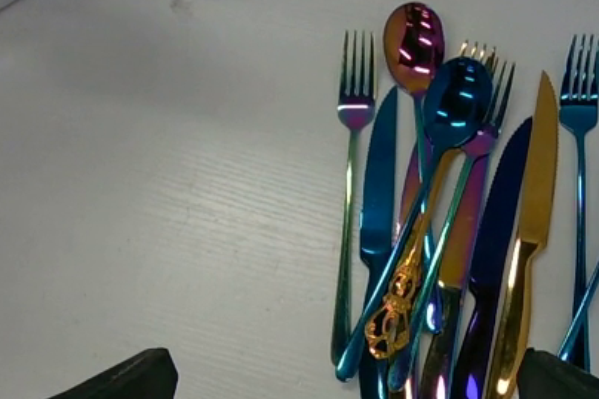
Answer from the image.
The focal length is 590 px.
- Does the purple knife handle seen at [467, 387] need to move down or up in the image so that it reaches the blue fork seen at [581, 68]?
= up
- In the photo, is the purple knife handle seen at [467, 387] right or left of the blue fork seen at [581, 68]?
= left
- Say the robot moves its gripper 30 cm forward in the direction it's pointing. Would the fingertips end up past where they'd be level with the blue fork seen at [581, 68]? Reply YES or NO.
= YES
